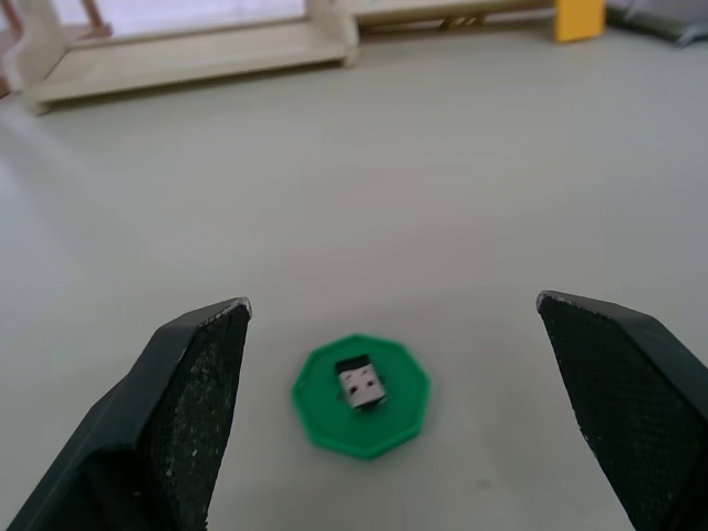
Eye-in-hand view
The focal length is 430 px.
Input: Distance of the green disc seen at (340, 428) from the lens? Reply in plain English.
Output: In this image, the depth of the green disc seen at (340, 428) is roughly 5.9 inches.
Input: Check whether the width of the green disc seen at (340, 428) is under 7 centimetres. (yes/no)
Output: yes
